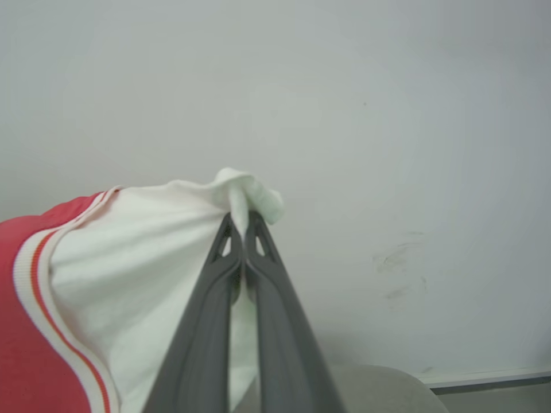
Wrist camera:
The camera sees the spot at <504, 176> at a depth of 50.0 cm.
The camera sees the white skirting strip at <488, 377> at a depth of 74.9 cm.
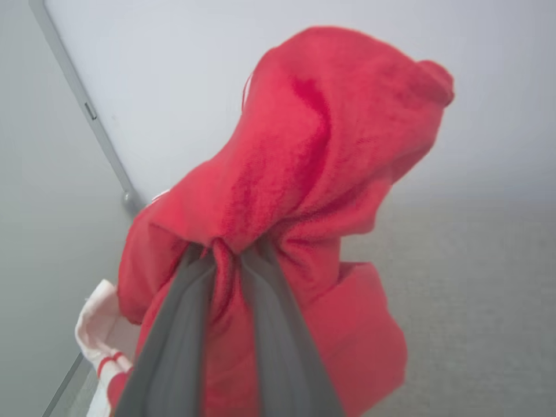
The camera sees the spot at <91, 59> at a depth of 50.9 cm.
The camera sees the thin metal strip at <88, 110> at a depth of 51.1 cm.
